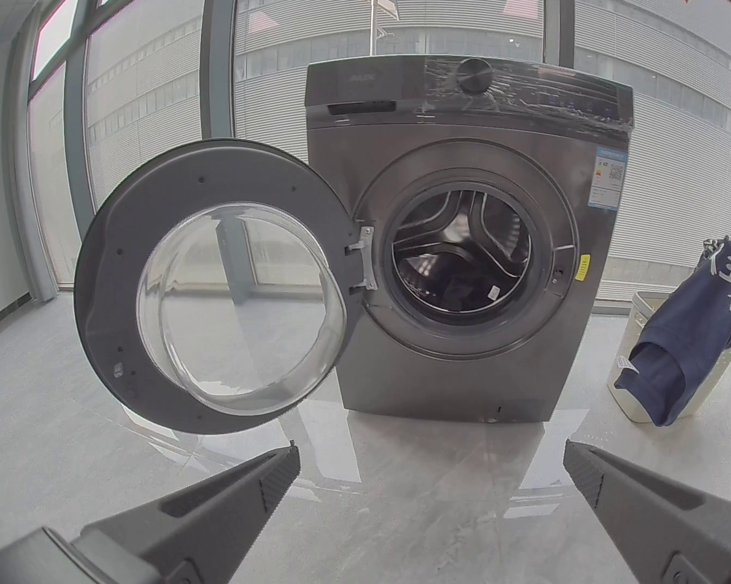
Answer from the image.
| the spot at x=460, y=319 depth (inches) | 24.5 |
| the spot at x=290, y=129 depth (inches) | 48.0 |
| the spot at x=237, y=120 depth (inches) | 49.3 |
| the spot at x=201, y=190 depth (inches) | 12.9 |
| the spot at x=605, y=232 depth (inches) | 15.7 |
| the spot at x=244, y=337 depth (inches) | 16.1 |
